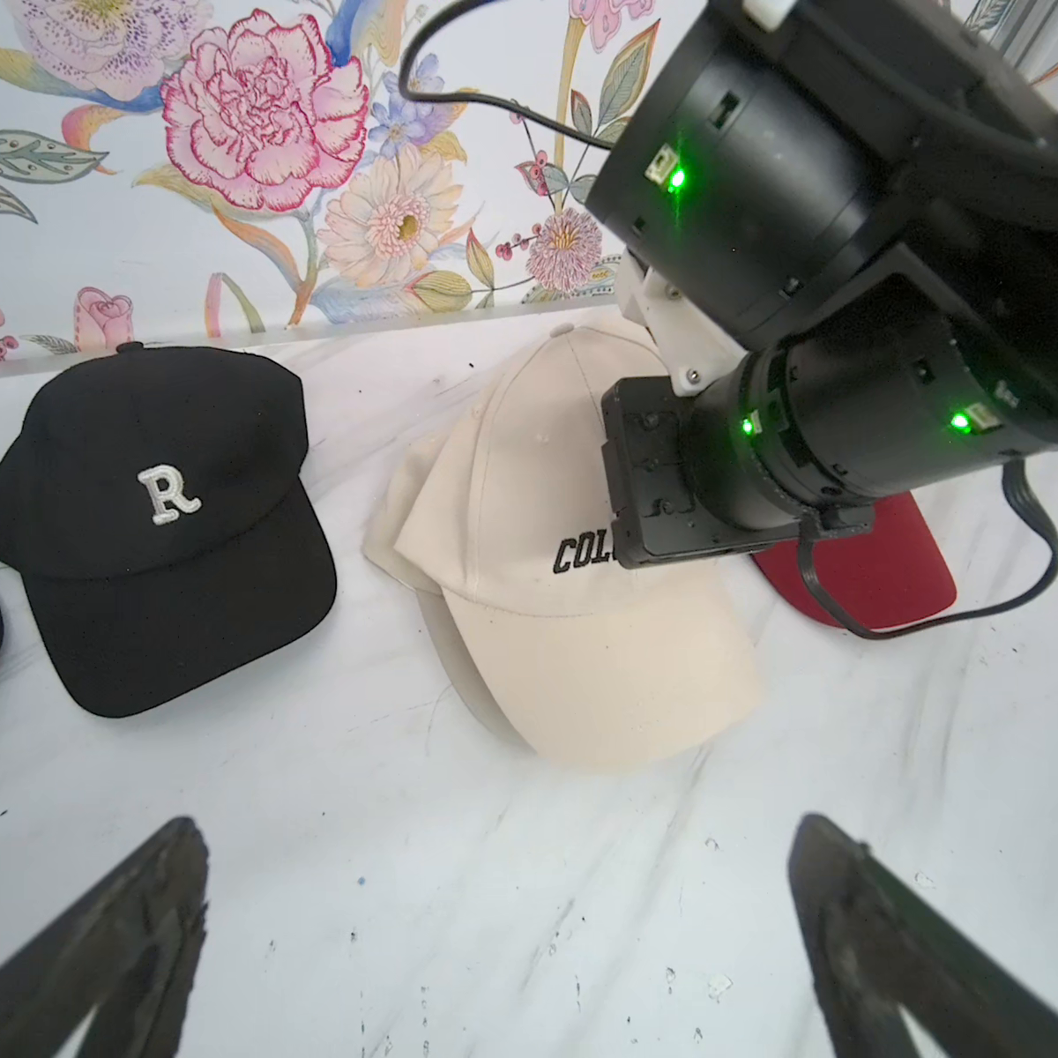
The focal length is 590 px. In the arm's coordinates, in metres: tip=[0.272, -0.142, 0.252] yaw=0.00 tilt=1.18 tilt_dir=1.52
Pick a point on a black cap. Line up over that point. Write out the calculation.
Black cap: at (147, 512)
Where the gripper would land: (438, 987)
Gap right in the image ≈ -0.185 m
Gap up in the image ≈ 0.204 m
Image right, in the arm's axes = (cos(yaw), sin(yaw)) = (cos(0.00), sin(0.00)) = (1.000, 0.000)
Image up, in the arm's axes = (-sin(yaw), cos(yaw)) = (0.000, 1.000)
Move = gap right * image right + gap up * image up = -0.185 * (1.000, 0.000) + 0.204 * (0.000, 1.000) = (-0.185, 0.204) m
New position = tip + move = (0.272, -0.142) + (-0.185, 0.204) = (0.087, 0.062) m
Length of the move = sqrt((-0.185)^2 + 0.204^2) = 0.275 m
Lined up before moving (within 0.02 m)? 0.275 >= 0.02, so no
